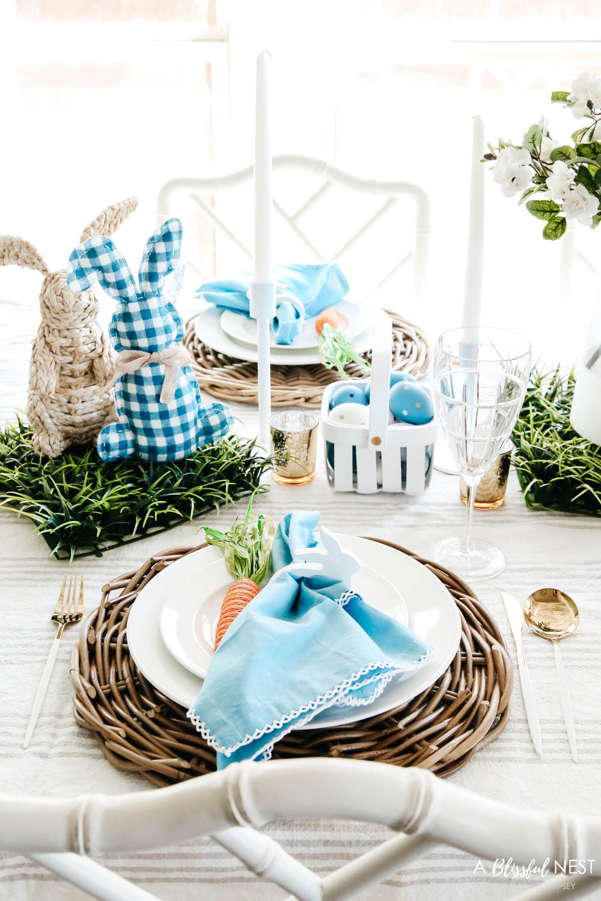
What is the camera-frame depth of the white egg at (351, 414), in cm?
98.5
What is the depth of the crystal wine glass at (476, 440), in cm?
83.1
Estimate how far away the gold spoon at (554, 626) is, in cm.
77.4
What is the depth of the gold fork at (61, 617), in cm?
78.4
